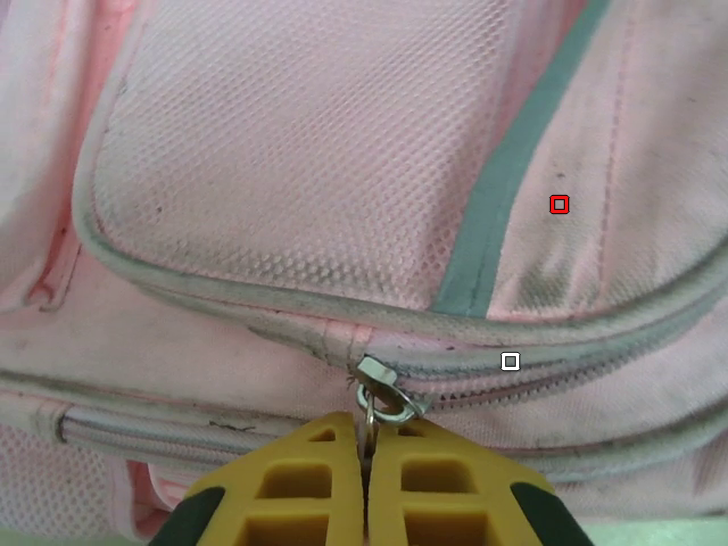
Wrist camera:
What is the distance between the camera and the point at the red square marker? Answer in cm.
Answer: 9.6 cm.
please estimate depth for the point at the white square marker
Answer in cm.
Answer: 8.9 cm.
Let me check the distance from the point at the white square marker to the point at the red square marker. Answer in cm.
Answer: 3.6 cm.
